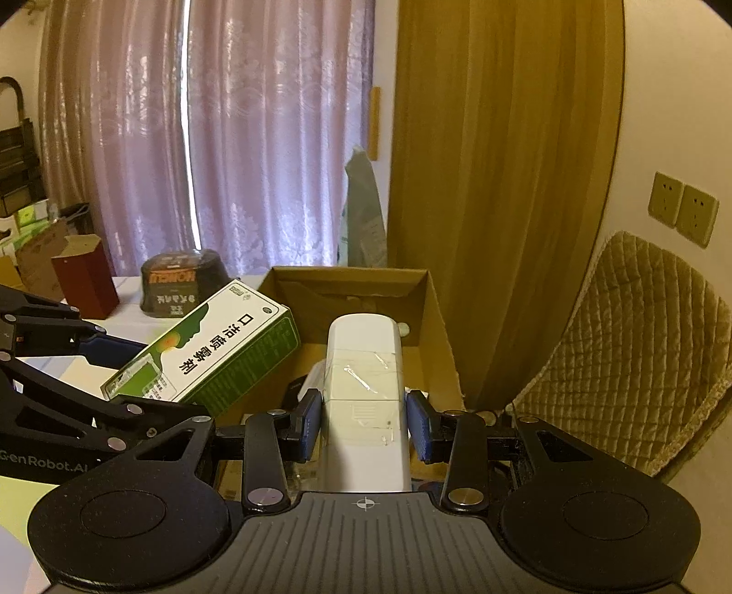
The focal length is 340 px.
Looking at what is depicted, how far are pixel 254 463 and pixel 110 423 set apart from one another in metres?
0.076

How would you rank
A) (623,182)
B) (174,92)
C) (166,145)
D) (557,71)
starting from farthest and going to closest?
(166,145)
(174,92)
(623,182)
(557,71)

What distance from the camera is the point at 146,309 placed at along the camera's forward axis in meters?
0.547

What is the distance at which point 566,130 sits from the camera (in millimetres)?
521

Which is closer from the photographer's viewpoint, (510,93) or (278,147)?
(510,93)

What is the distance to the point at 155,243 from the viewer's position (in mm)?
1440

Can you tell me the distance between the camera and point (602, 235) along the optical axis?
0.630 meters

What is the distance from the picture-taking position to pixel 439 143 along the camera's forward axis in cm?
55.1

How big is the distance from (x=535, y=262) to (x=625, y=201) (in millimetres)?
258

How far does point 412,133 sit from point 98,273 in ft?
2.100

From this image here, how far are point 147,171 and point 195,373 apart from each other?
62.55 inches

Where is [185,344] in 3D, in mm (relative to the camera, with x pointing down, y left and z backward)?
(15, 98, -168)

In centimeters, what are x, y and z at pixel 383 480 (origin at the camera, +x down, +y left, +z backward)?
(6.1, -0.7, -11.7)

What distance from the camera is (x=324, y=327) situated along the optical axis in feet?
1.591

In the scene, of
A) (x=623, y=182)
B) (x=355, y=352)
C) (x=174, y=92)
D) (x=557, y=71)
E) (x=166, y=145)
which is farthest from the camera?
(x=166, y=145)

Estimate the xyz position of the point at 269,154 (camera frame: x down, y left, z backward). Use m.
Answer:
(-0.688, 0.402, -1.297)

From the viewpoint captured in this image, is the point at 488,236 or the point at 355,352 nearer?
the point at 355,352

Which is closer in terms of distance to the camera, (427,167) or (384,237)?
(384,237)

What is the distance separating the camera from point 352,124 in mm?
1202

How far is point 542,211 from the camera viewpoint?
0.622 metres

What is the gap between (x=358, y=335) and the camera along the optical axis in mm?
165

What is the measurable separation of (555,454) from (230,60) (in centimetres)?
157.6

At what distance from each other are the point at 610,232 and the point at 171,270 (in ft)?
2.913
